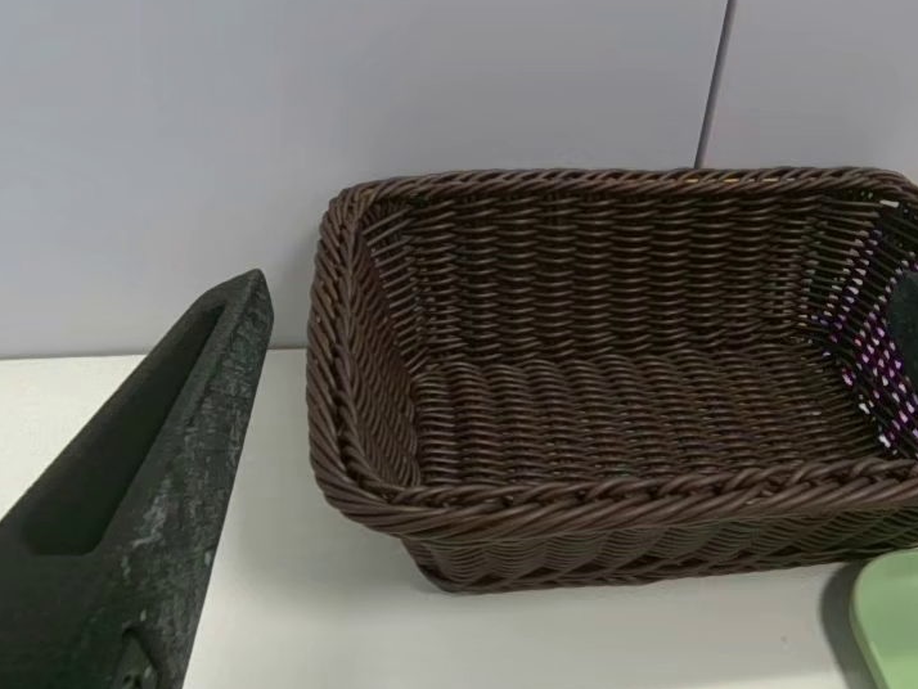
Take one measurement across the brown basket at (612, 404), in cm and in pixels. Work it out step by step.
Real size: about 18.8 cm
Edge pixels: (702, 172), (722, 572)
Size in the image = sqrt((722 - 702)^2 + (572 - 172)^2) = 400 px
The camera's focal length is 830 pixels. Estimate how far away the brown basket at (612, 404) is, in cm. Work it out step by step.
Depth = focal length * real size / size in the image = 830 * 18.8 / 400 = 39.0 cm
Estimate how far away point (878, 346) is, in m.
0.426
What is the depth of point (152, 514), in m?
0.077
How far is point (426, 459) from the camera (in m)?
0.390
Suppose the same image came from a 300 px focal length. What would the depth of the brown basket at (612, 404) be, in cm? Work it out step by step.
Depth = focal length * real size / size in the image = 300 * 18.8 / 400 = 14.1 cm
